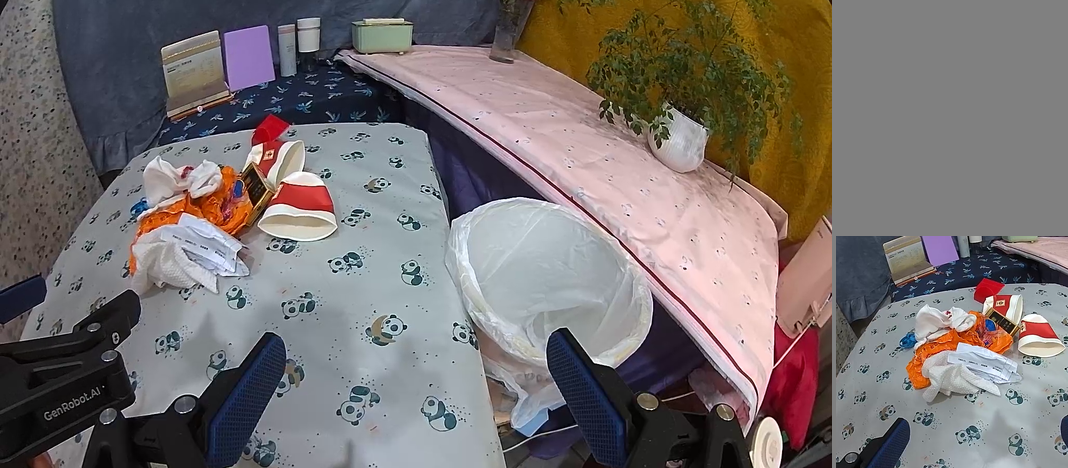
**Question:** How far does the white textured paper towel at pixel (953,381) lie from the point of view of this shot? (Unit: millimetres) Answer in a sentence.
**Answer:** I'd say 292 millimetres.

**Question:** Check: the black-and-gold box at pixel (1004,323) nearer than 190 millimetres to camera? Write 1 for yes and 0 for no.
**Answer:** 0

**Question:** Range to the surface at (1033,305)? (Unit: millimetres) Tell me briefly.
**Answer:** Approximately 439 millimetres.

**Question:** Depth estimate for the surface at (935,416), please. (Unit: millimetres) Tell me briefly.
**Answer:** 286 millimetres from the camera.

